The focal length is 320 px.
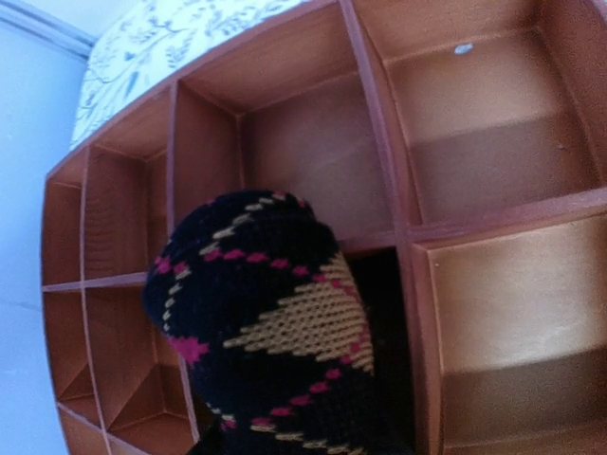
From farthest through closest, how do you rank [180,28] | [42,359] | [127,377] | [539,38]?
[42,359], [180,28], [127,377], [539,38]

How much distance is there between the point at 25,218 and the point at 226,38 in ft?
1.026

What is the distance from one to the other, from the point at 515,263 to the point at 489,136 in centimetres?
4.8

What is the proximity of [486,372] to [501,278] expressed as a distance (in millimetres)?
33

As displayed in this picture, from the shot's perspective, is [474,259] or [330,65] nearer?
[474,259]

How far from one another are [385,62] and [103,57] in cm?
33.9

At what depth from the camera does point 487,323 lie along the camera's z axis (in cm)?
9.4

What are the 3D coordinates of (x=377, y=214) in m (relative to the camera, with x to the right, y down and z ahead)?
(0.027, -0.003, 0.113)

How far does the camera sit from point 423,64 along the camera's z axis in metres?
0.114

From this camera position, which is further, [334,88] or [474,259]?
[334,88]

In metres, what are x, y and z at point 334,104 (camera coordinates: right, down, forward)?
(0.014, -0.048, 0.125)

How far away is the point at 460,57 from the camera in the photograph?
0.109m

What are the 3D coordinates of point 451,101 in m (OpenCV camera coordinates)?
(0.058, -0.047, 0.109)

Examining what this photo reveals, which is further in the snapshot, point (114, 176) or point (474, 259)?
point (114, 176)

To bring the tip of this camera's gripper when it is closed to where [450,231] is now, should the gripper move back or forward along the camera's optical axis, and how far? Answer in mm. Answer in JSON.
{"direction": "back", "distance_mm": 20}

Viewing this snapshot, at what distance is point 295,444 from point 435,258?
0.074m

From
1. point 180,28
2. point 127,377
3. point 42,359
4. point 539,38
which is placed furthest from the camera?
point 42,359

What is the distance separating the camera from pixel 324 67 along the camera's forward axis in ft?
0.394

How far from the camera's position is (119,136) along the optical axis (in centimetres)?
14.6

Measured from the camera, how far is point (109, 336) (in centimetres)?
14.0

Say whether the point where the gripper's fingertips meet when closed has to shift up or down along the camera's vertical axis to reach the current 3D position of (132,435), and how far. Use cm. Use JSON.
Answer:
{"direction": "down", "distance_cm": 5.5}

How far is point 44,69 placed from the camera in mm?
309

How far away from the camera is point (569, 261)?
0.082 m

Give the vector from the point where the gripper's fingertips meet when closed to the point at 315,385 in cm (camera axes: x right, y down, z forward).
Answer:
(0.3, -2.0, -3.6)

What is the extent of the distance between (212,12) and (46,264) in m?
0.215

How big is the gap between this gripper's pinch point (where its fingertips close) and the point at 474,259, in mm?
70

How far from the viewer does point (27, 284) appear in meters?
0.275
